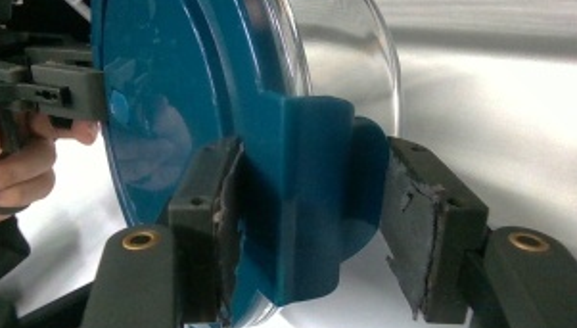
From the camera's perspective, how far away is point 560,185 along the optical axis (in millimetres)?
156

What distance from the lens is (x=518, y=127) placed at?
0.18 metres

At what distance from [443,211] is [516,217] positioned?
0.343 ft

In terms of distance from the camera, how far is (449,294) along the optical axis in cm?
7.8

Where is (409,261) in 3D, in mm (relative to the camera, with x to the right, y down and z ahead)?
(24, 19, 85)

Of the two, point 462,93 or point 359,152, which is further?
point 462,93

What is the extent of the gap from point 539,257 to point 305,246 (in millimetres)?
43

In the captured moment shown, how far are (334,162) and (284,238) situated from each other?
0.02 metres

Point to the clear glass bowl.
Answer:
(332, 10)

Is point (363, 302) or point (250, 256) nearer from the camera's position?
point (250, 256)

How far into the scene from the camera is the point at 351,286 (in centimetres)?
19.4

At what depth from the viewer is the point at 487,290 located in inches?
2.67

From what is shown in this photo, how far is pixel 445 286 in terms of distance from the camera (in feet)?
0.25

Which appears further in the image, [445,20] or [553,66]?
[445,20]

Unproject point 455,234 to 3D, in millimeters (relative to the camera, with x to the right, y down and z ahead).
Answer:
(29, 12, 73)

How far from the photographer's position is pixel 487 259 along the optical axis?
0.07m

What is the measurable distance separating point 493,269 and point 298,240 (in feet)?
0.12

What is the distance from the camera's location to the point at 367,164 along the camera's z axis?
98mm
